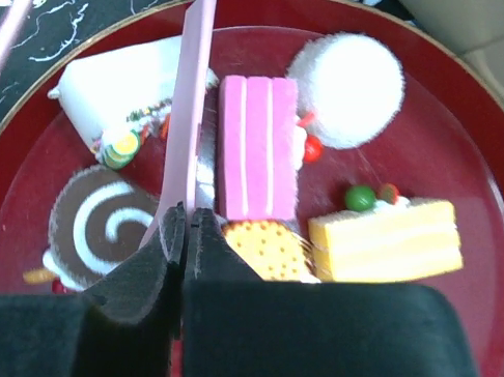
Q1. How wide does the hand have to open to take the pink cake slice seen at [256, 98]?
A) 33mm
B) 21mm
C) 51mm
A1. A) 33mm

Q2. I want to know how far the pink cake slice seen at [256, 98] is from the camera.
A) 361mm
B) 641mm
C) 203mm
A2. C) 203mm

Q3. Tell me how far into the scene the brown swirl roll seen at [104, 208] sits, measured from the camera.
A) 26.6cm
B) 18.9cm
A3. B) 18.9cm

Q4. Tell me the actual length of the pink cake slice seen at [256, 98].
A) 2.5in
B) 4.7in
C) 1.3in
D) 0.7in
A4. A) 2.5in

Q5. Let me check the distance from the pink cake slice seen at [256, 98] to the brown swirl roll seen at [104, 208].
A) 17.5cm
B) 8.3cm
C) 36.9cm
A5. B) 8.3cm

